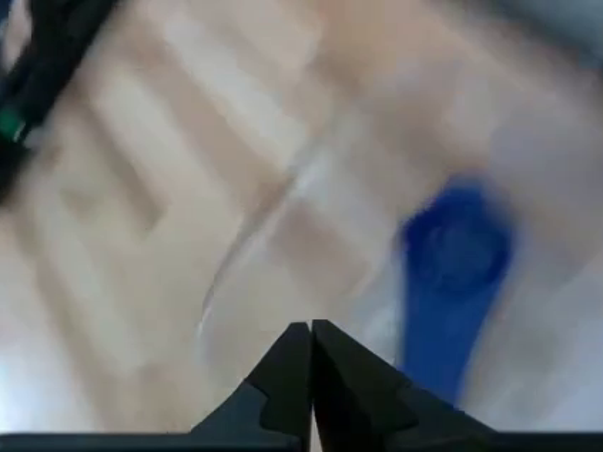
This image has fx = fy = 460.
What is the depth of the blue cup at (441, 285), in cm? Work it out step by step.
Actual size ≈ 4.8 cm
Endpoints: (406, 272), (490, 304)
Size in pixels = √((490 − 406)² + (304 − 272)²) = 90 px
Depth = focal length × actual size / size in pixels = 460 × 4.8 / 90 = 24.5 cm
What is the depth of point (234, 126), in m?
0.370
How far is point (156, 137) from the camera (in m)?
0.419
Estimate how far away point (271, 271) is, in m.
0.328
